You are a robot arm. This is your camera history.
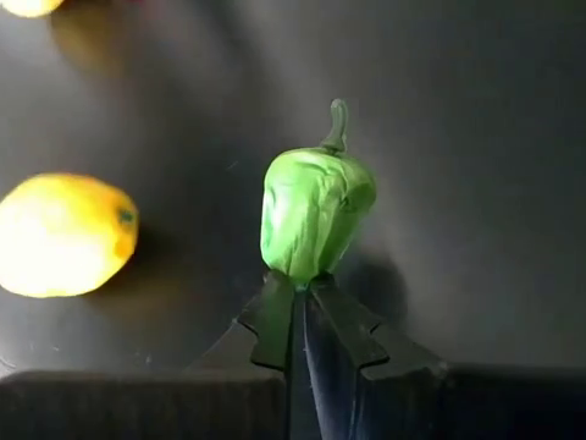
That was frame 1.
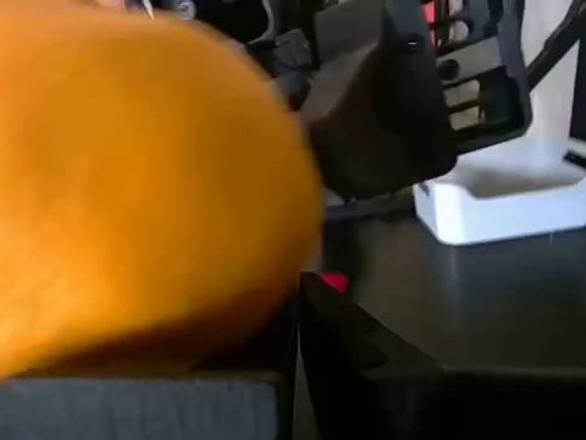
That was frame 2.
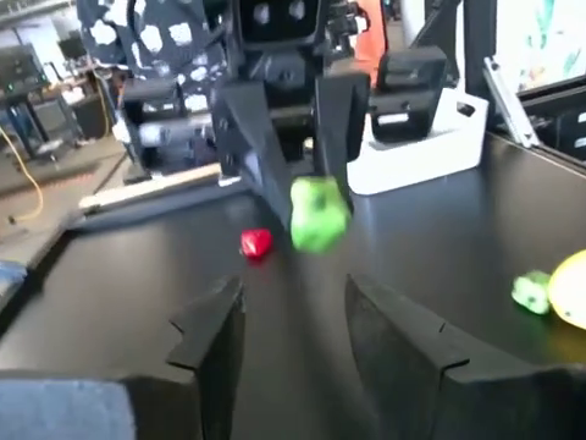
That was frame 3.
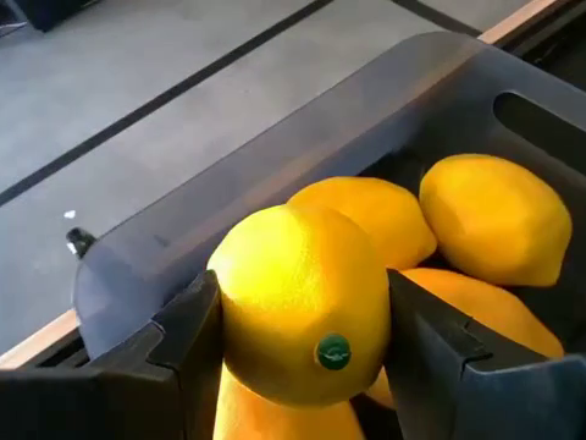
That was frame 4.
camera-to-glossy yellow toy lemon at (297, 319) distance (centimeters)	8.2
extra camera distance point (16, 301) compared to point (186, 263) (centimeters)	102.3
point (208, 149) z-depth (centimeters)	141.0
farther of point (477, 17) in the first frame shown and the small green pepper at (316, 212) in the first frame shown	point (477, 17) in the first frame shown
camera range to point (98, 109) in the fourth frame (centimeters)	163.7
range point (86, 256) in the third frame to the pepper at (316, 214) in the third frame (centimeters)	52.7
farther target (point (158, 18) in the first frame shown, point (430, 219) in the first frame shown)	point (158, 18) in the first frame shown
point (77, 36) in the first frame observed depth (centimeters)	26.8
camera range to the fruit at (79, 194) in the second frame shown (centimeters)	4.9
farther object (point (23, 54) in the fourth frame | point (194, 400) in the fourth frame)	point (23, 54) in the fourth frame
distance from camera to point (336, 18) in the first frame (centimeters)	19.6
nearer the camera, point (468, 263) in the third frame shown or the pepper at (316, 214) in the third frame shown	pepper at (316, 214) in the third frame shown
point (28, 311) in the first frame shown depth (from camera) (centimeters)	19.4
